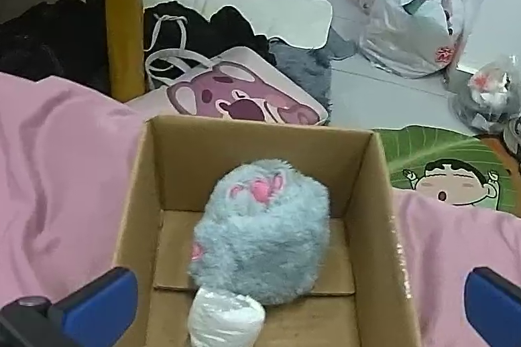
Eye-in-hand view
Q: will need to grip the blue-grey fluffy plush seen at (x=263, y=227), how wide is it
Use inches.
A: 3.0
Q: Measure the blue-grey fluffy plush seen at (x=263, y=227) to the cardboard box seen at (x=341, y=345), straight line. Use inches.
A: 3.8
